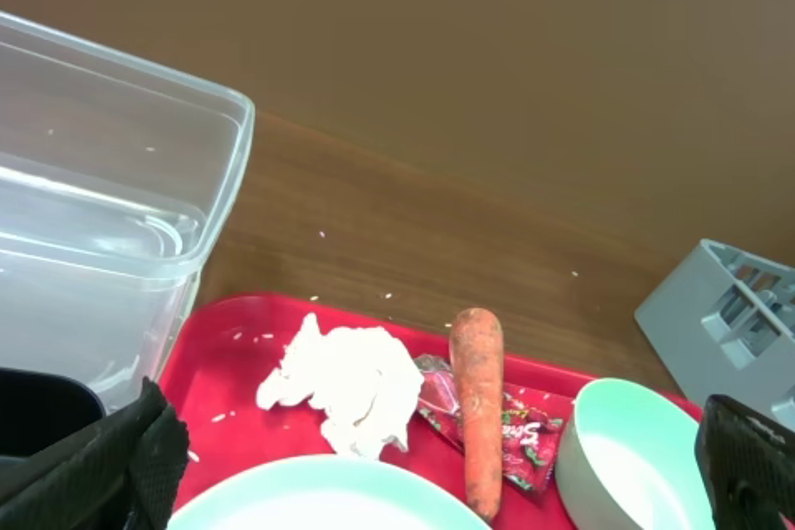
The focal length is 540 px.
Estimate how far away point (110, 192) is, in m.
0.358
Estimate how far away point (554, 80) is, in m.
0.597
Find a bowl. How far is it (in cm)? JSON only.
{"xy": [636, 467], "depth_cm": 35.6}
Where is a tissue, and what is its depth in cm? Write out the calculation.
Location: (345, 381)
Edges: (286, 347), (408, 420)
Apparent size = √((408 − 286)² + (420 − 347)²) = 142 px
Physical size ≈ 7.6 cm
Depth = focal length × physical size ÷ apparent size = 540 × 7.6 ÷ 142 = 28.9 cm
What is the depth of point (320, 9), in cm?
53.1
